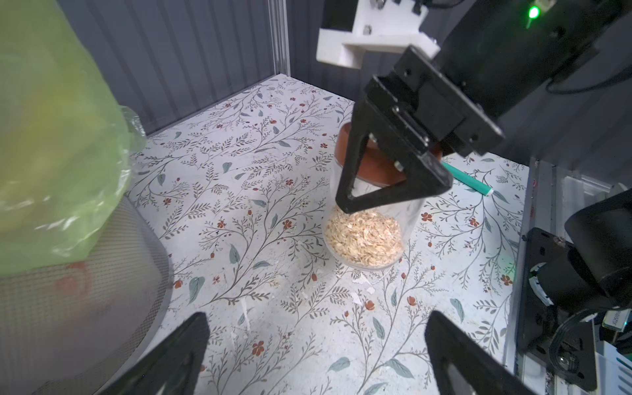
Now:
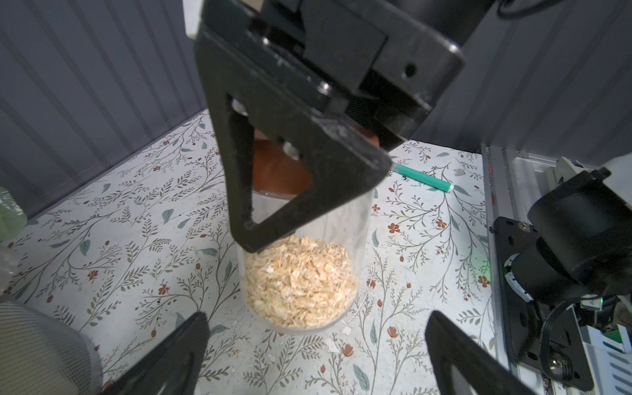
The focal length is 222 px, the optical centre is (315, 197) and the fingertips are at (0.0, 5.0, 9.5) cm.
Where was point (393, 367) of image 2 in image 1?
[408, 328]
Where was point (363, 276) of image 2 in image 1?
[405, 245]
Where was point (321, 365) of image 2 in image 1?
[345, 311]
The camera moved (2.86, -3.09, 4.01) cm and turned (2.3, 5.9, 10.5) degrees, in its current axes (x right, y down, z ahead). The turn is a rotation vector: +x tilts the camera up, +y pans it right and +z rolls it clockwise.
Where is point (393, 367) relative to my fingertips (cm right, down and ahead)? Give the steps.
In image 1: (408, 328)
Lens distortion: small
Without the rotation = (408, 328) rotated by (-2.3, -5.9, -10.5) degrees = (406, 317)
Disparity in y = 317 - 367 = -50 px
Pixels from centre = 317 - 197 = 120 px
Depth = (focal length * move down - pixels from centre * move ahead) / disparity = (222 * (-3.09) - 120 * 4.01) / (-50) = (-685.98 - 481.2) / (-50) = -1167.18 / (-50) = 23.3 cm
Right of the camera ~ 8.3 cm
Down from the camera ~ 16.8 cm
Offset = (right, down, depth) - fingertips = (8.3, 16.8, 23.3) - (0.0, 5.0, 9.5) = (8.3, 11.8, 13.8) cm
Between the fingers? no
